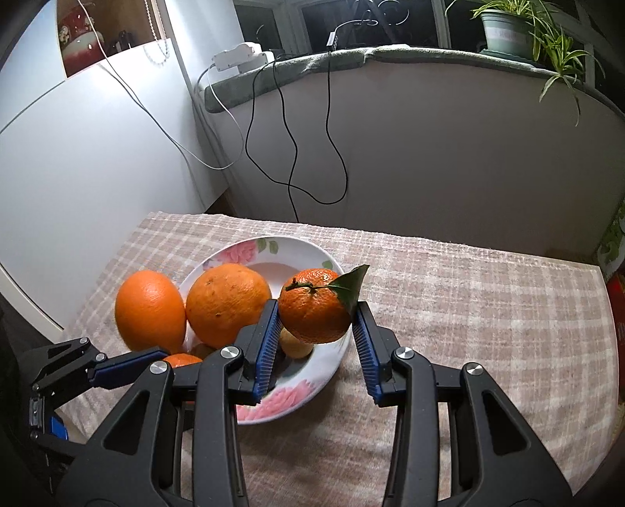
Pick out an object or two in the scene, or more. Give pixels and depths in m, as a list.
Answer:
- beige checked cloth (469, 289): 0.187 m

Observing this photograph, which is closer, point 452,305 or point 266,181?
point 452,305

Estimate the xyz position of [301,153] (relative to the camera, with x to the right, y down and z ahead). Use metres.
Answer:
(-0.029, -0.213, 0.524)

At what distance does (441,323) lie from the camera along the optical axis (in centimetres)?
17.3

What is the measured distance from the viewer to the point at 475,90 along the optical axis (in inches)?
11.29

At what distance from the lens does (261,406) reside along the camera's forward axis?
0.440 feet

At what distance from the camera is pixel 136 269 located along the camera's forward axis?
12.40 inches

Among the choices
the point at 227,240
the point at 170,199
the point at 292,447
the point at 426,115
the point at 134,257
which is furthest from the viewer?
the point at 170,199

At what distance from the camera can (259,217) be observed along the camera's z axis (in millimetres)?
756

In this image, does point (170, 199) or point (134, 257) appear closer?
point (134, 257)

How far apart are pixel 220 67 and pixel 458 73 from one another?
532mm

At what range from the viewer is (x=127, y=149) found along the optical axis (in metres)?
0.38

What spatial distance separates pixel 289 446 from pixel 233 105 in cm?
62.4

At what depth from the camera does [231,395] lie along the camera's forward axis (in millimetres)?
63

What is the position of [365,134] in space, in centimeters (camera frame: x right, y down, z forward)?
(10.4, -23.0, 44.7)

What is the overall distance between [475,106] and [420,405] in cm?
47.7

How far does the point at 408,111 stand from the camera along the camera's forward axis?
1.237 ft

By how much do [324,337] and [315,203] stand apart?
543mm
